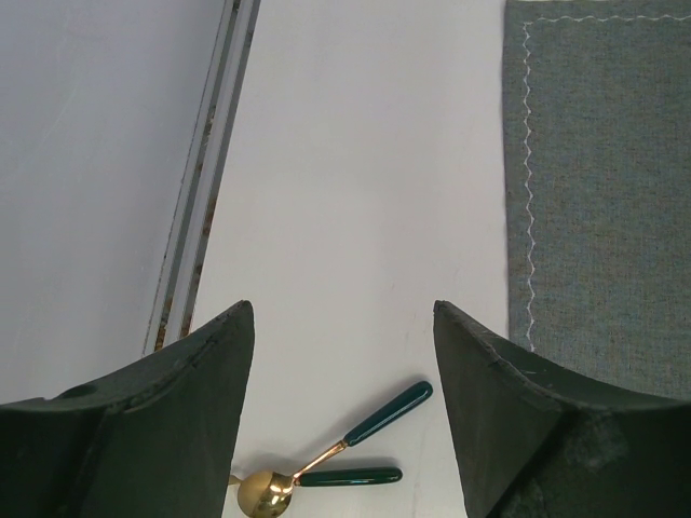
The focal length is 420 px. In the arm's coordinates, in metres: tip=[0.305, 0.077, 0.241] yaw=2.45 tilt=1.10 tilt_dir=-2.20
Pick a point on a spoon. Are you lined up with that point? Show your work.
Spoon: pixel (265, 493)
Going straight down, the gripper lands at: (375, 338)
Gap right in the image ≈ -0.094 m
Gap up in the image ≈ -0.127 m
Image right, in the arm's axes = (cos(yaw), sin(yaw)) = (cos(2.45), sin(2.45)) = (-0.770, 0.638)
Image up, in the arm's axes = (-sin(yaw), cos(yaw)) = (-0.638, -0.770)
Move = gap right × image right + gap up × image up = -0.094 × (-0.770, 0.638) + (-0.127) × (-0.638, -0.770) = (0.153, 0.038) m
Target = tip + move = (0.305, 0.077) + (0.153, 0.038) = (0.458, 0.115) m
Distance to move = √(0.153² + 0.038²) = 0.158 m
Lined up (within 0.02 m)? 0.158 ≥ 0.02, so no
